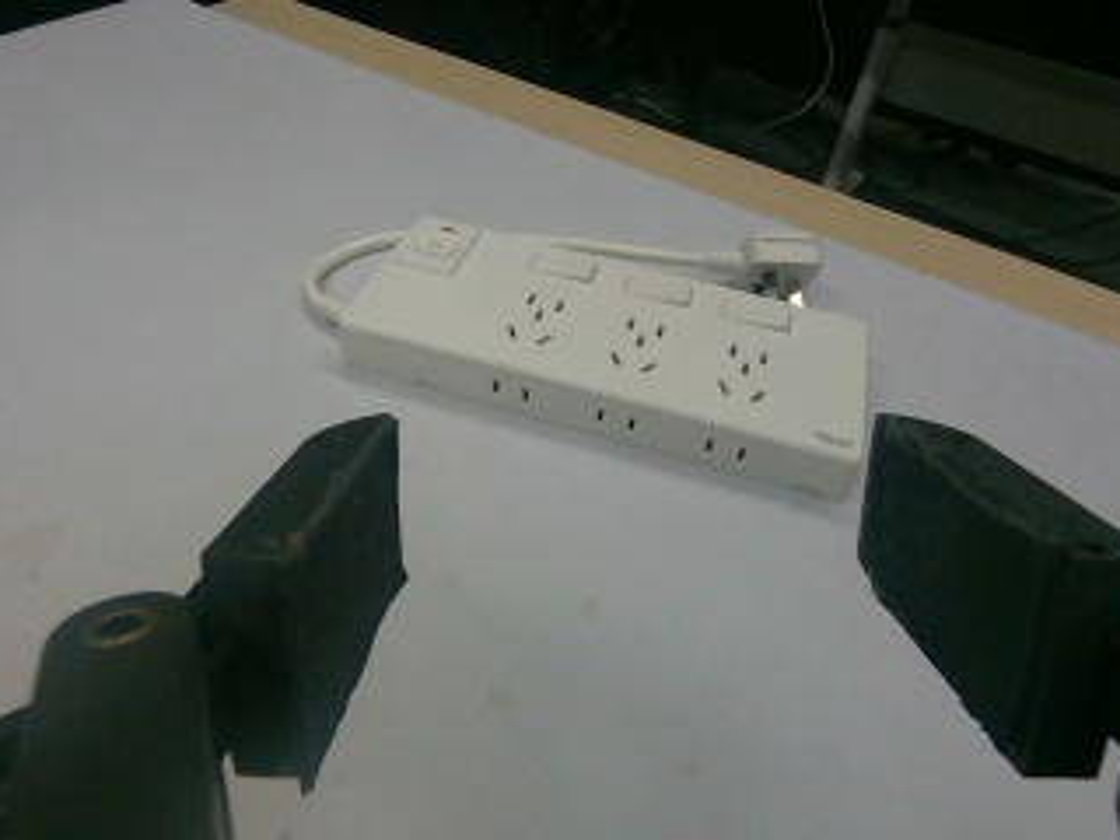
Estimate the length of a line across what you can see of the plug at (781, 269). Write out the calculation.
Physical size: about 3.4 cm
Edges: (747, 269), (817, 269)
Size in the image = 817 - 747 = 70 px
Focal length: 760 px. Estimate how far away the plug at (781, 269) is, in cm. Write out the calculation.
Distance = focal length * physical size / size in the image = 760 * 3.4 / 70 = 36.9 cm
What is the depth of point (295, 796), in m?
0.208
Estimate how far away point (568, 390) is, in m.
0.298
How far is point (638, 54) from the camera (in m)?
2.052
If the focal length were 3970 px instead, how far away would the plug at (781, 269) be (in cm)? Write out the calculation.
Distance = focal length * physical size / size in the image = 3970 * 3.4 / 70 = 192.8 cm
